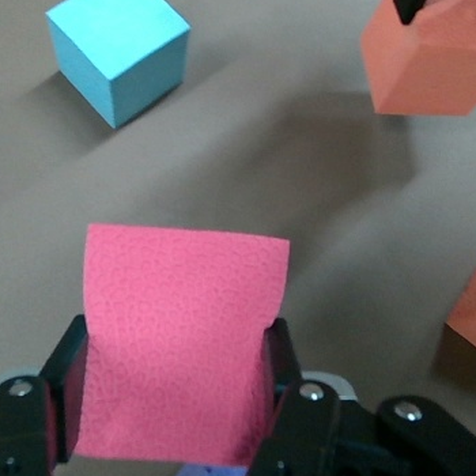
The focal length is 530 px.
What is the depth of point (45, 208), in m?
0.315
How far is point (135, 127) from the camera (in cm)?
34.5
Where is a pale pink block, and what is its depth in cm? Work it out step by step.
Pixel: (182, 302)
Edge pixels: (88, 340), (265, 351)
Size in the image = sqrt((265 - 88)^2 + (351 - 340)^2) = 177 px
Actual size ≈ 4.9 cm
Depth = focal length * actual size / size in the image = 530 * 4.9 / 177 = 14.7 cm
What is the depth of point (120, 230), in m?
0.155
